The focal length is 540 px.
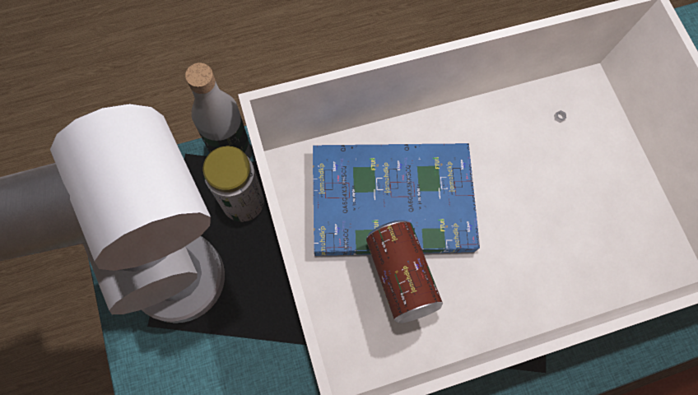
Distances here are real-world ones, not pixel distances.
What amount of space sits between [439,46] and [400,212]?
23.6cm

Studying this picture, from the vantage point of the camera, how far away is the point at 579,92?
883 millimetres

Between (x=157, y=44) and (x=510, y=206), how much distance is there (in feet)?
4.212

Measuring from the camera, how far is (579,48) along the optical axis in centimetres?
81.9

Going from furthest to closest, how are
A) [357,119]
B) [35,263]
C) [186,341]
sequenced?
1. [35,263]
2. [357,119]
3. [186,341]

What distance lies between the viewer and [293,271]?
60.6 centimetres

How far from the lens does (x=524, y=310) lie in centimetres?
77.2

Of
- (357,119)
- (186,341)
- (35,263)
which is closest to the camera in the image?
(186,341)

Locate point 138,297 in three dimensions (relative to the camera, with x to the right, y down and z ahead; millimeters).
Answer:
(-217, 103, 556)

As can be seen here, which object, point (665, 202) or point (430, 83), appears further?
point (665, 202)

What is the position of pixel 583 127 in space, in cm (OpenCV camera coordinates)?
(37.7, -11.3, 86.4)

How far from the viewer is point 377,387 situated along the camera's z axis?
2.400 feet

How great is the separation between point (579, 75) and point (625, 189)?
0.669 feet

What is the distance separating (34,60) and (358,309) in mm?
1415

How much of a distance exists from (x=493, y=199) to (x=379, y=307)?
9.44 inches

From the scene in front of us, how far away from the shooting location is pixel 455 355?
74.9 cm

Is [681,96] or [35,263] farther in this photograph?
[35,263]

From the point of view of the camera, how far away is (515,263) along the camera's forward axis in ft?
2.598

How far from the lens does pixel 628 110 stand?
34.06 inches

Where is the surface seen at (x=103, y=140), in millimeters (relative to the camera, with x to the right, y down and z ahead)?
(-188, -44, 413)

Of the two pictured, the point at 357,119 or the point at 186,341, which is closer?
the point at 186,341

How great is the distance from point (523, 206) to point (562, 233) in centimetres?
7.0

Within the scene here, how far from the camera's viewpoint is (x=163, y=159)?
0.427 m
